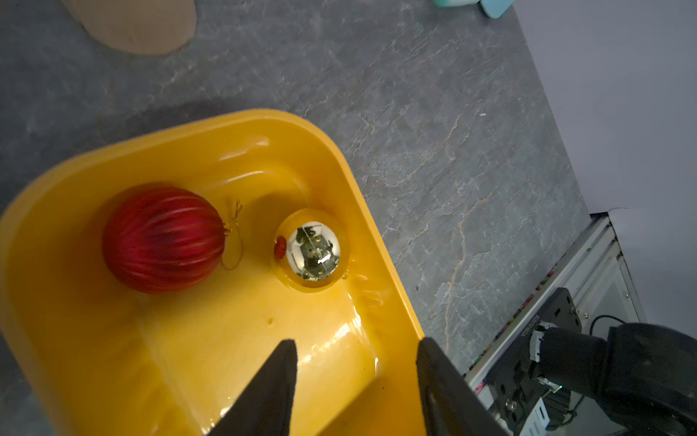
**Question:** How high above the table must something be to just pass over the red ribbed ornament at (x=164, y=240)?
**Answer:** 4.9 centimetres

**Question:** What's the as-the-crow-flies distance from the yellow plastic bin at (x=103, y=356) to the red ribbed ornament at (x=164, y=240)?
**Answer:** 7.6 centimetres

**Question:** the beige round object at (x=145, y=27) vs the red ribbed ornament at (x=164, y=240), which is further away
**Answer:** the beige round object

